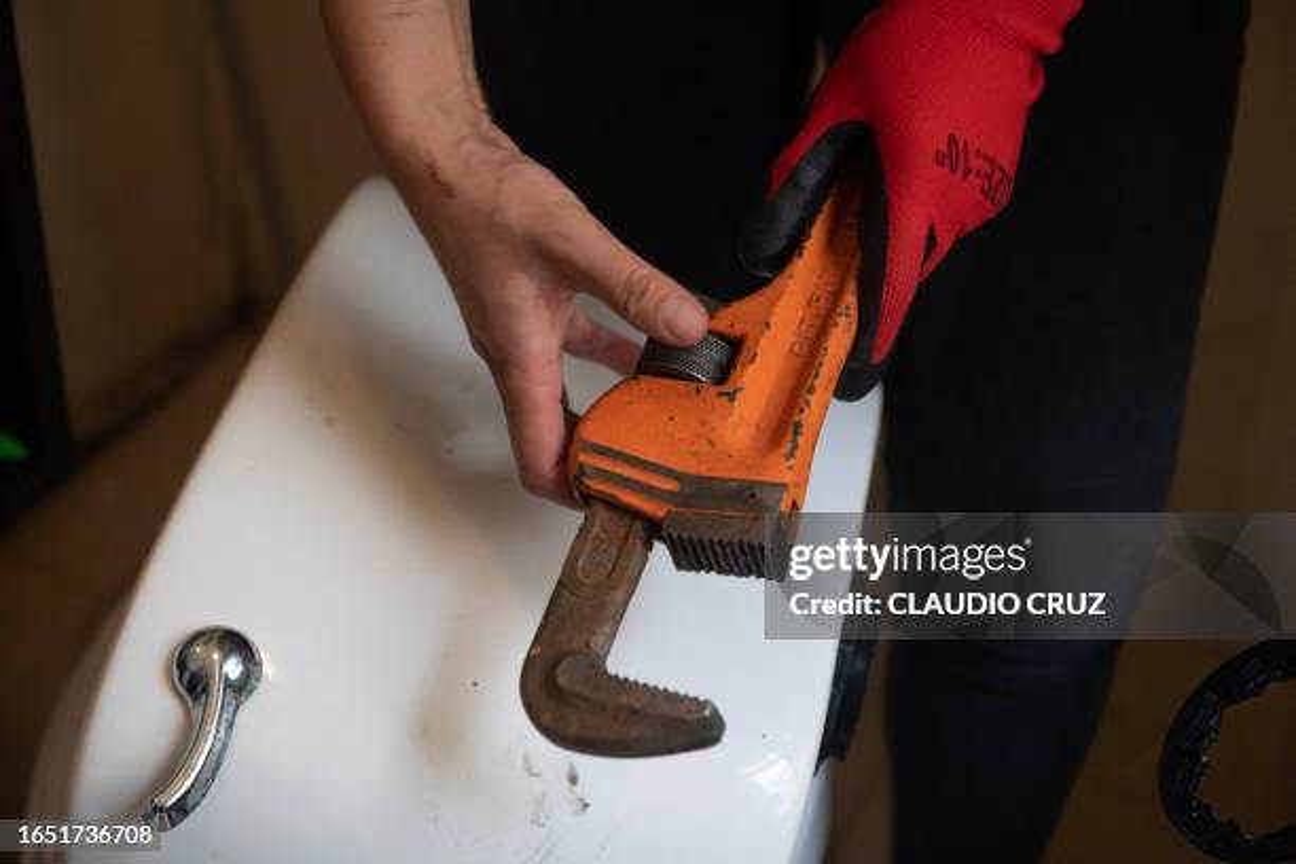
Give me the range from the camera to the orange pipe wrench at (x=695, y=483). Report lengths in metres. 0.89
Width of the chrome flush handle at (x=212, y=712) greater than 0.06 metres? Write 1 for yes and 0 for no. 0
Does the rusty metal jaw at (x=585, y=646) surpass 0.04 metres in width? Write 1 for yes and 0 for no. 1
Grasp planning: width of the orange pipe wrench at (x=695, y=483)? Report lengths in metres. 0.11
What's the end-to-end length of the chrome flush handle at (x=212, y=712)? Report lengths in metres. 0.10
